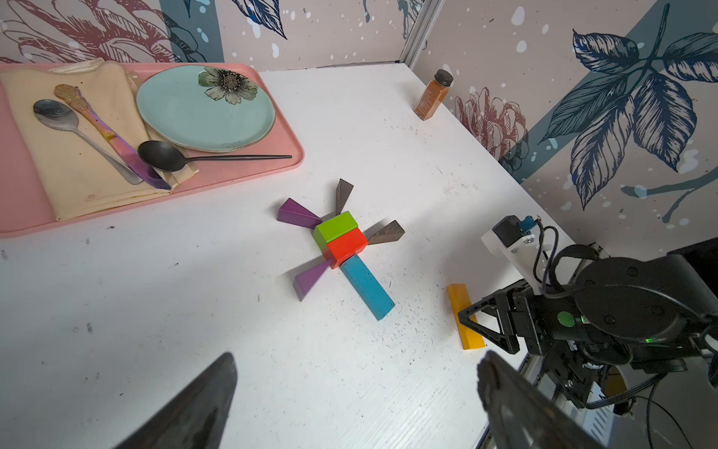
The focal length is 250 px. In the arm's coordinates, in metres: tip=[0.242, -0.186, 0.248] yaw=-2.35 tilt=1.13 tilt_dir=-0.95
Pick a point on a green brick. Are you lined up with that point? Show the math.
Green brick: pixel (327, 231)
Where the gripper would land, going straight down: (288, 398)
Offset right in the image: about 0.025 m
Offset up in the image: about 0.188 m
Image right, in the arm's axes = (cos(yaw), sin(yaw)) = (cos(-2.35), sin(-2.35)) = (-0.703, -0.711)
Image up, in the arm's axes = (-sin(yaw), cos(yaw)) = (0.711, -0.703)
Move = offset right * image right + offset up * image up = 0.025 * (-0.703, -0.711) + 0.188 * (0.711, -0.703) = (0.116, -0.150) m
Goal = tip + move = (0.242, -0.186) + (0.116, -0.150) = (0.358, -0.336) m
Length of the move = sqrt(0.116^2 + (-0.150)^2) = 0.190 m
Lined up (within 0.02 m)? 0.190 >= 0.02, so no
